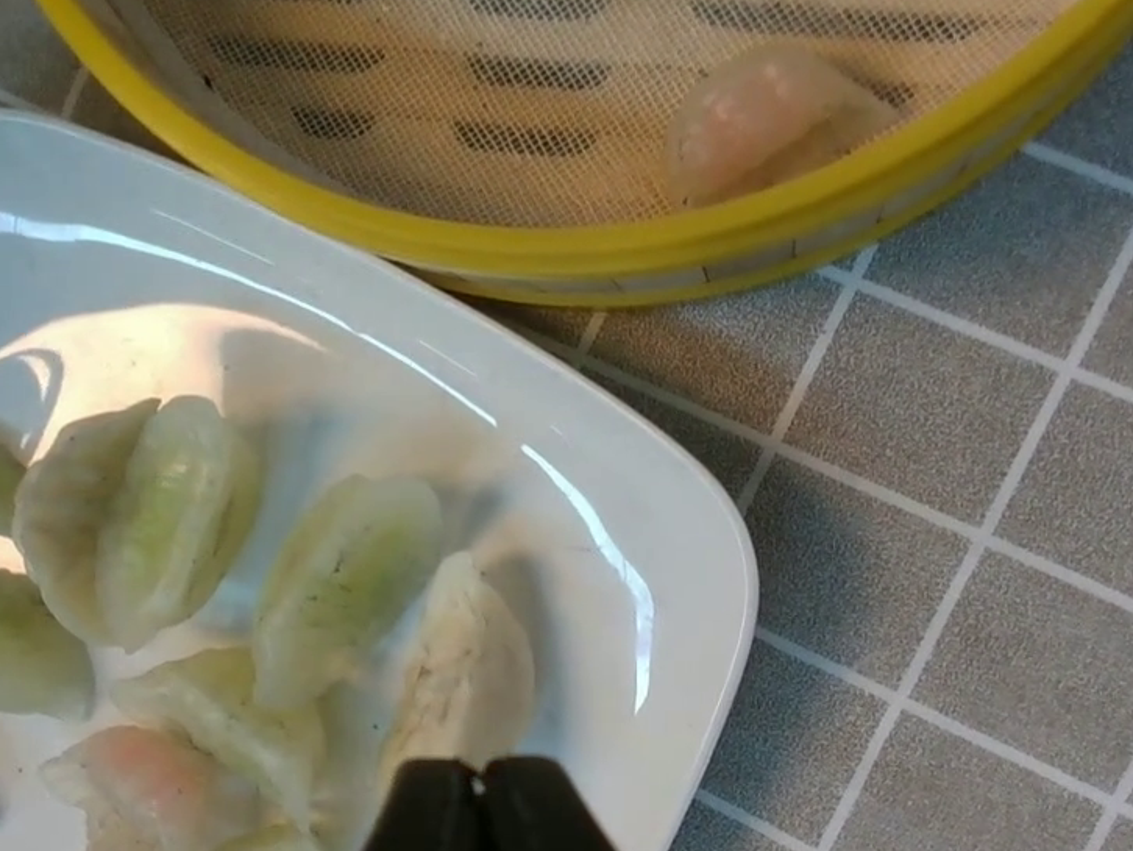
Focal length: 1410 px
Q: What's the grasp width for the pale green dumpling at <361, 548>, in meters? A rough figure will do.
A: 0.03 meters
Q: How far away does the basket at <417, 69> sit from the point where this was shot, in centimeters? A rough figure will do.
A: 32 centimeters
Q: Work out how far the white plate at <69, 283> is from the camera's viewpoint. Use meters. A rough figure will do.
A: 0.36 meters
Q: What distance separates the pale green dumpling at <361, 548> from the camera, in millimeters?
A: 315 millimeters
